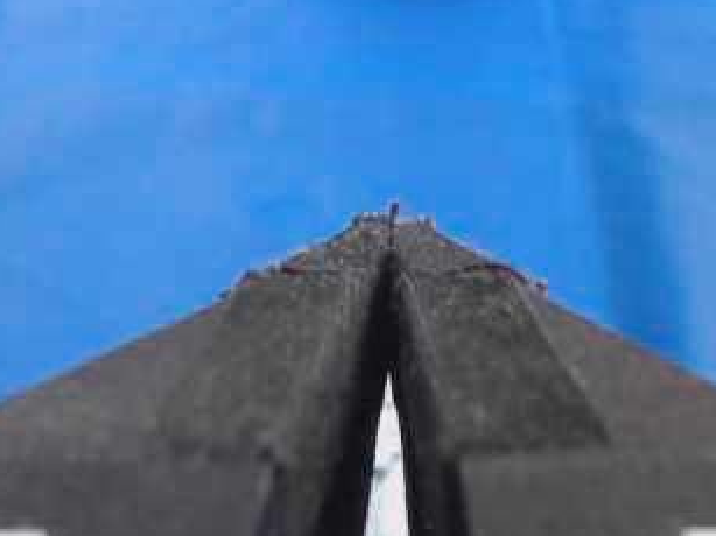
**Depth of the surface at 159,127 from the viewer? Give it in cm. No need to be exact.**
65 cm.

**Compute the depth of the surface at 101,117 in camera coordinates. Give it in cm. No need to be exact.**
66 cm.

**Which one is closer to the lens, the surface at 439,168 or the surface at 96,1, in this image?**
The surface at 439,168.

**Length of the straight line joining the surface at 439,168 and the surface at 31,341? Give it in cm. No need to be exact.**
49 cm.

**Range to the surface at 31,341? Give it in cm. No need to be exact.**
14 cm.

